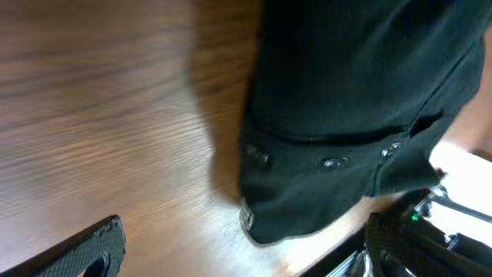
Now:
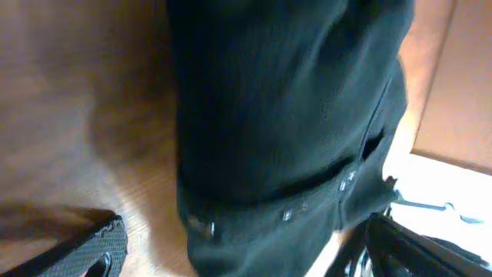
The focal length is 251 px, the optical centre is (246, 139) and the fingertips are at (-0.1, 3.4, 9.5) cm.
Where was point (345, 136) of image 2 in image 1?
[396, 107]
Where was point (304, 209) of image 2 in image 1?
[344, 163]
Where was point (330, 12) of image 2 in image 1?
out of view
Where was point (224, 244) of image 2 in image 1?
[272, 172]
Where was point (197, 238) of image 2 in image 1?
[252, 164]
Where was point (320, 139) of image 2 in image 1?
[372, 104]
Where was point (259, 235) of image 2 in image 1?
[300, 174]
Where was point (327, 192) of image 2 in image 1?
[367, 154]
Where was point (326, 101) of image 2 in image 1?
[385, 70]
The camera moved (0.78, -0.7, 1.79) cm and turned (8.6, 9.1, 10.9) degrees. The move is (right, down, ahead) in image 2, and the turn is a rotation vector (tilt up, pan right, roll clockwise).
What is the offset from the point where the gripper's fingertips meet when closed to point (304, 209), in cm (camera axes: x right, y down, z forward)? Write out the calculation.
In image 1: (344, 163)
Lens distortion: small
Corrected for the turn = (344, 163) rotated by (-8.6, -9.1, -10.9) degrees = (308, 185)
Parallax in y = 185 - 209 = -24 px
Pixels from centre = 185 - 139 = 46 px
Depth = (focal length × move down - pixels from centre × move ahead) / parallax = (251 × (-0.7) - 46 × 1.79) / (-24) = (-175.7 - 82.34) / (-24) = -258.04 / (-24) = 10.8 cm
Right of the camera = (x - centre x) × depth / focal length = (304 - 246) × 10.8 / 251 = 2.5 cm
Down from the camera = (y - centre y) × depth / focal length = (209 - 139) × 10.8 / 251 = 3.0 cm
From the fingertips = (right, down, depth) - fingertips = (2.5, 3.0, 10.8) - (-0.1, 3.4, 9.5) = (2.6, -0.4, 1.3) cm
Between the fingers? maybe
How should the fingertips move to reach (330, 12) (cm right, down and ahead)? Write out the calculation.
In image 1: out of view, so can't triangulate
Depth by eye ≈ 8.3 cm
Right of the camera = (x - centre x) × depth / focal length = (330 - 246) × 8.3 / 251 = 2.8 cm
Down from the camera = (y - centre y) × depth / focal length = (12 - 139) × 8.3 / 251 = -4.2 cm
From the fingertips = (right, down, depth) - fingertips = (2.8, -4.2, 8.3) - (-0.1, 3.4, 9.5) = (2.9, -7.6, -1.2) cm
Between the fingers? no
